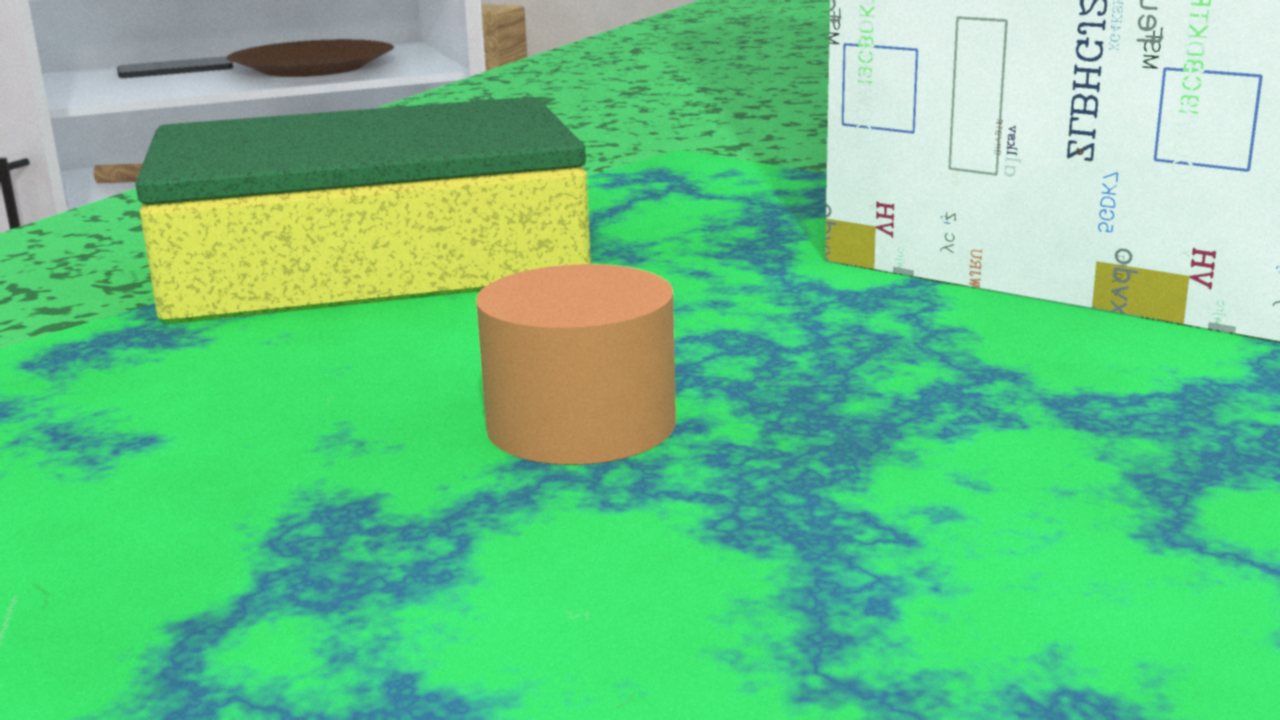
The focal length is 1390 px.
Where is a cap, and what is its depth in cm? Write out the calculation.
Location: (577, 363)
Endpoints: (482, 371), (674, 357)
Size in the image = √((674 − 482)² + (371 − 357)²) = 193 px
Physical size ≈ 3.7 cm
Distance = focal length × physical size ÷ size in the image = 1390 × 3.7 ÷ 193 = 26.6 cm
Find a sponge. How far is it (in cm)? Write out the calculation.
Location: (358, 206)
Endpoints: (142, 226), (586, 180)
Size in the image = √((586 − 142)² + (226 − 180)²) = 446 px
Physical size ≈ 10.9 cm
Distance = focal length × physical size ÷ size in the image = 1390 × 10.9 ÷ 446 = 34.0 cm
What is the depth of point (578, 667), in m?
0.201
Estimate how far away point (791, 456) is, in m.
0.265
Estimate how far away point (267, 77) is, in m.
1.842
